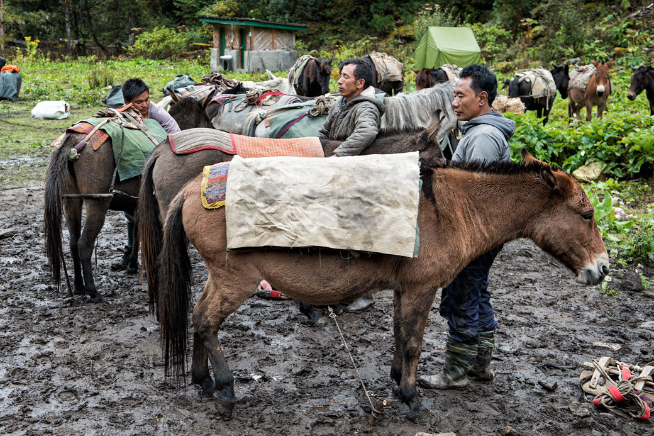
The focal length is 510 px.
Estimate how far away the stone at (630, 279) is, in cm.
535.5
